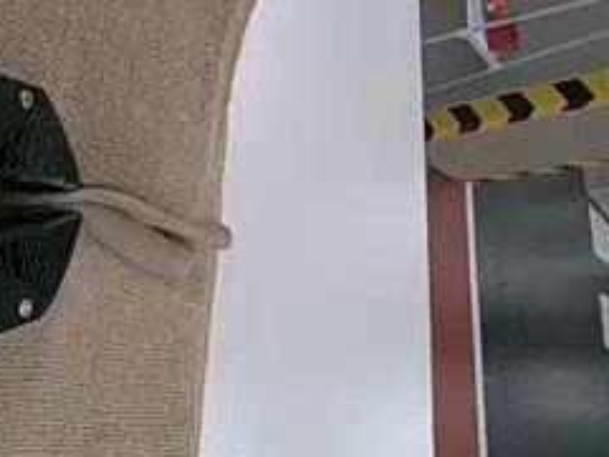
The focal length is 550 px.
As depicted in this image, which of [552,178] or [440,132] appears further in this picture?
[552,178]

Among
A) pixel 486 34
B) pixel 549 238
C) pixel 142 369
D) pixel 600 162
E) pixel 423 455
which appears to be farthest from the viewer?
pixel 549 238

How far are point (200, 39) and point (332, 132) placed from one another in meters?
0.136

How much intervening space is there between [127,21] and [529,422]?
3.835 m

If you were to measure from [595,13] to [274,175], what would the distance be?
1998 millimetres

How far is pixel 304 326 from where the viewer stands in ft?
1.074

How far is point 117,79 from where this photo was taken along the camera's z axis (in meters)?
0.223

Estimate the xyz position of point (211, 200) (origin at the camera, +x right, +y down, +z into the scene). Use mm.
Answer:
(-45, -14, 260)

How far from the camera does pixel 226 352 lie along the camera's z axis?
0.900ft

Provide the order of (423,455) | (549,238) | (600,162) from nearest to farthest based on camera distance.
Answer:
(423,455) → (600,162) → (549,238)

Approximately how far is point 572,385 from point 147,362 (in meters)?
4.940

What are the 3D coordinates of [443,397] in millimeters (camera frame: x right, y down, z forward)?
(619, 760, 2565)

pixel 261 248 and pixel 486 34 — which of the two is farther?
pixel 486 34

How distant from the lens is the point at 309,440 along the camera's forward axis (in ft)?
1.052

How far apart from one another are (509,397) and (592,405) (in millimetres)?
2236

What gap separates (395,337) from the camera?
16.20 inches

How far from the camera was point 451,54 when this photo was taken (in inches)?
84.35

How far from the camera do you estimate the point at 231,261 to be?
11.16 inches

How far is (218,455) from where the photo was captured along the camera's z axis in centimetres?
26.4

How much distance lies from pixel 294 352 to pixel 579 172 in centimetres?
650.9

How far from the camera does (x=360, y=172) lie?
0.397 meters

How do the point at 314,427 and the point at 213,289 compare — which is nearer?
the point at 213,289

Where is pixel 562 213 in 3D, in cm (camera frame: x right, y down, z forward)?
(224.5, -14.1, 497.3)
